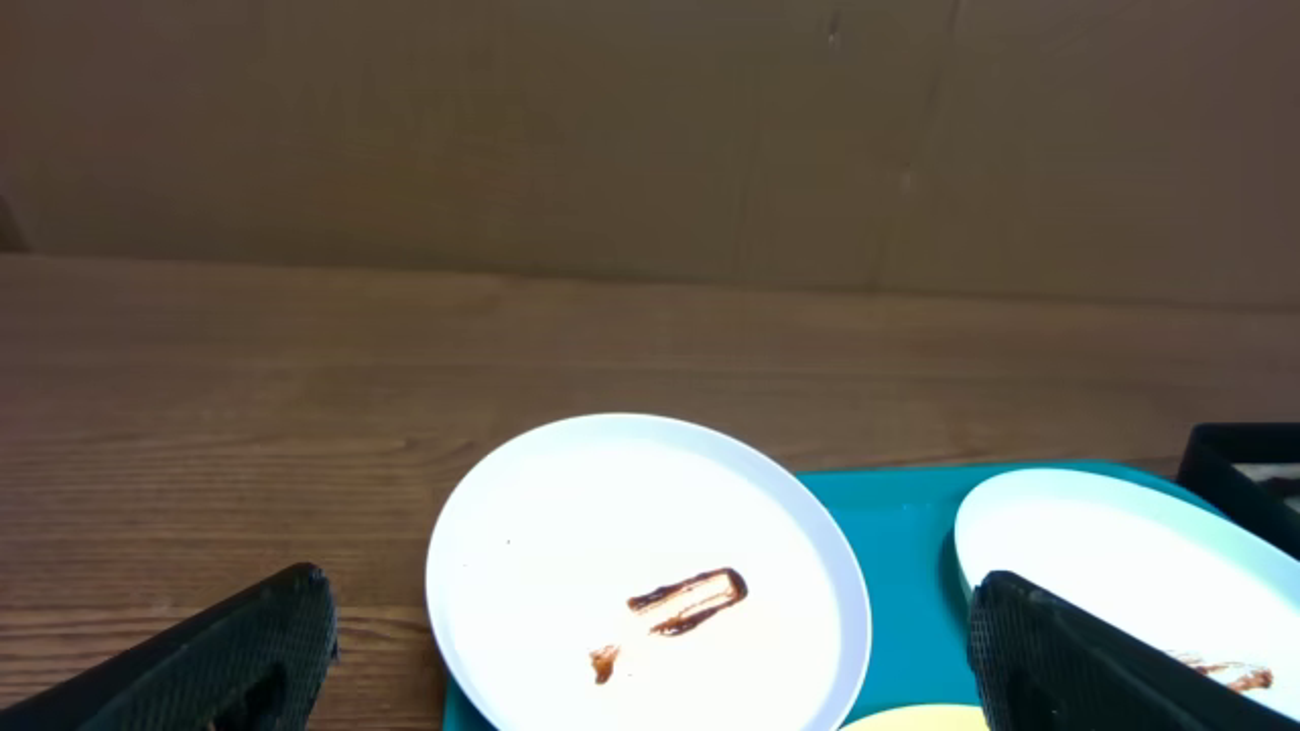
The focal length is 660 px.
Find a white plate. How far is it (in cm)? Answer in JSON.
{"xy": [616, 504], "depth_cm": 32.0}
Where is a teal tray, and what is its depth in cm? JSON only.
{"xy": [890, 506], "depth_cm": 36.1}
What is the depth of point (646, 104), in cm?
54.3
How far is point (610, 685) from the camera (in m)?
0.245
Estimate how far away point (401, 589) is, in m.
0.290
